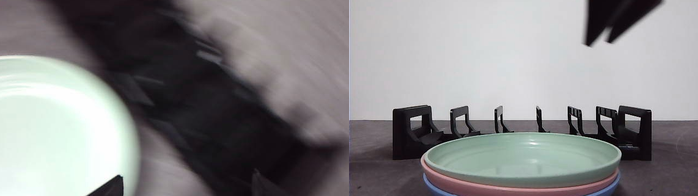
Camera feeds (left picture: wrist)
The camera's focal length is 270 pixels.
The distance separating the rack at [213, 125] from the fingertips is 172 millimetres.
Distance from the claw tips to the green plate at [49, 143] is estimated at 201 millimetres.
